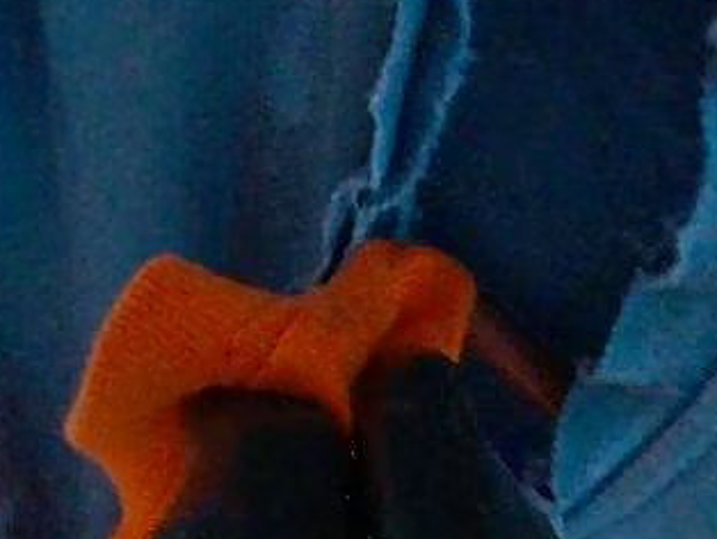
| depth reading for the orange cloth at column 211, row 332 | 8 cm. |
| the point at column 252, row 124 depth estimate | 11 cm. |
| depth reading for the point at column 428, row 409 | 8 cm. |
| lens-to-point at column 236, row 215 distance | 12 cm. |
| the point at column 635, row 409 distance from lens | 10 cm. |
| the point at column 375, row 314 distance to camera | 9 cm. |
| the point at column 683, row 423 camera range | 10 cm. |
| lens-to-point at column 348, row 186 distance | 10 cm. |
